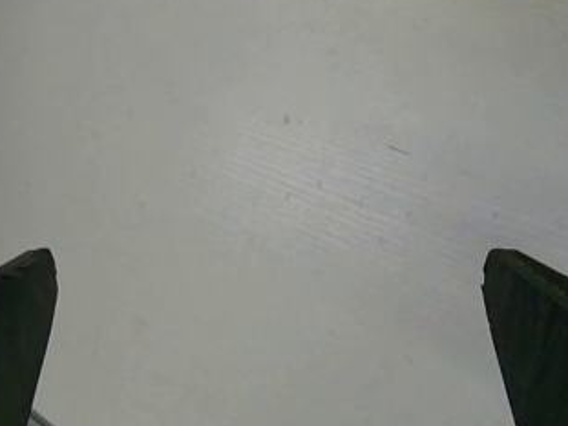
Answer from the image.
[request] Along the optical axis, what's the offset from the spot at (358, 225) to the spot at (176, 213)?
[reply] 6.7 cm
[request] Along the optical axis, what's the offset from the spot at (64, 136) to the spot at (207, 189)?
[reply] -6.2 cm
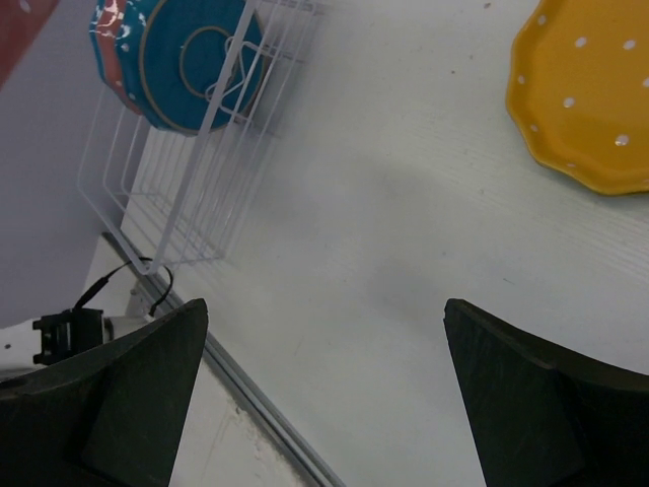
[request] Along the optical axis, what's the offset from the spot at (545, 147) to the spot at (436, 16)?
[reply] 10.3 cm
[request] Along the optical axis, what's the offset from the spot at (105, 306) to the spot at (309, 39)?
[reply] -28.0 cm
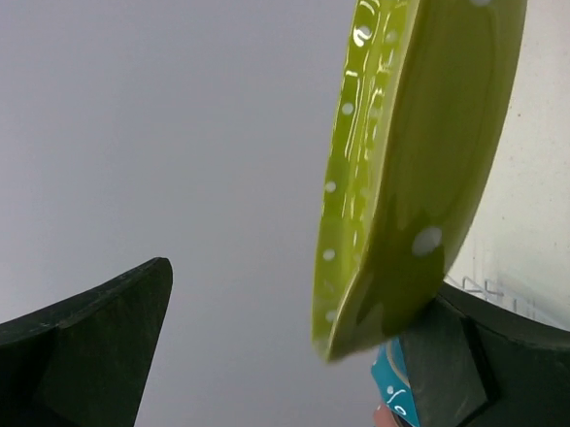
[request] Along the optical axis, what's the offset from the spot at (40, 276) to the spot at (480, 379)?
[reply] -60.3 cm
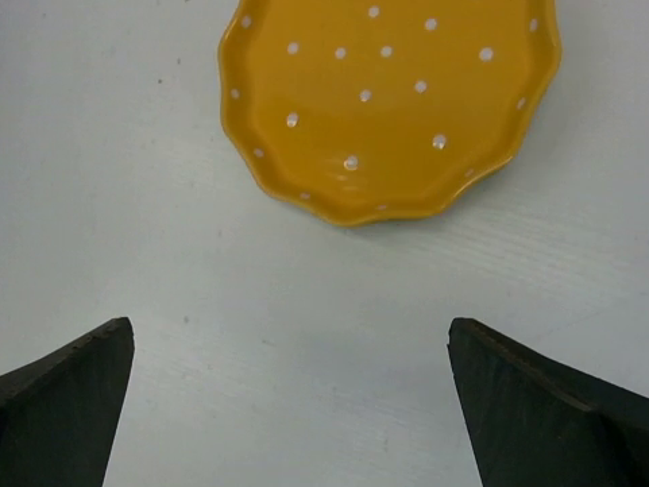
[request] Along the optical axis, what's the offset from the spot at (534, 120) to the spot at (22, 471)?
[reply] -22.9 cm
